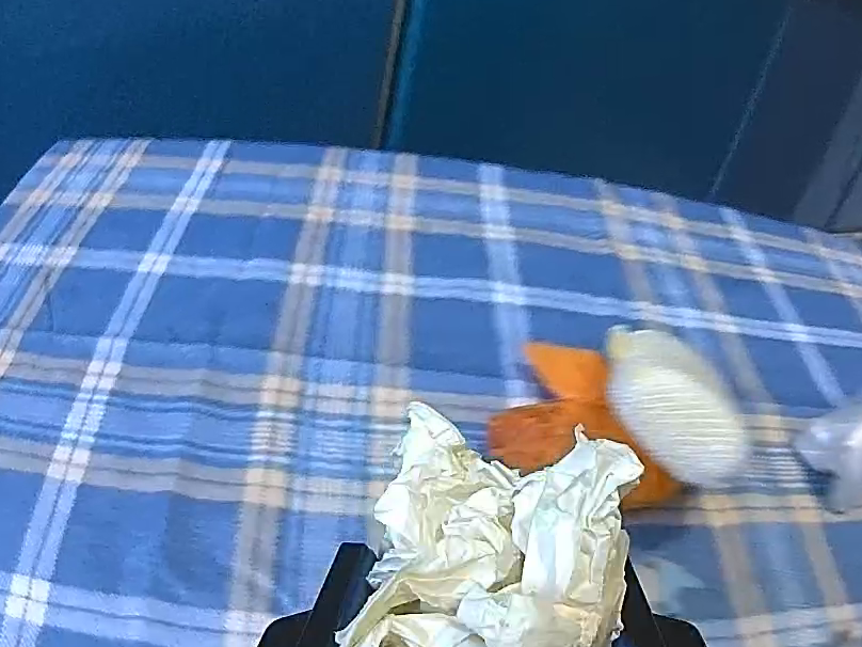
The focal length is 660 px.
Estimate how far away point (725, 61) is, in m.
0.643
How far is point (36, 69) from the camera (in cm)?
33.3
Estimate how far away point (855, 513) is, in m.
0.229
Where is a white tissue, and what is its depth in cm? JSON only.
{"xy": [489, 622], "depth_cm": 8.8}
